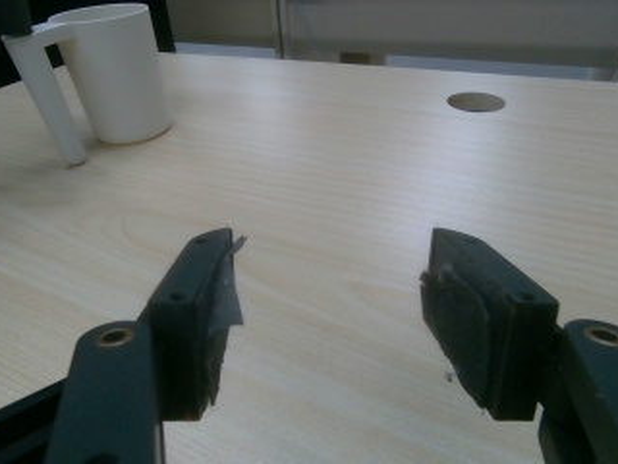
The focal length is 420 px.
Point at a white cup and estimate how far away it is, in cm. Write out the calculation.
Location: (101, 33)
Edges: (36, 101), (157, 56)
Apparent size = √((157 − 36)² + (101 − 56)²) = 129 px
Physical size ≈ 9.6 cm
Depth = focal length × physical size / apparent size = 420 × 9.6 / 129 = 31.3 cm
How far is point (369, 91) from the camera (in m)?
0.423
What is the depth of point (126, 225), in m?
0.267
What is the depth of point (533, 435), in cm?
14.8
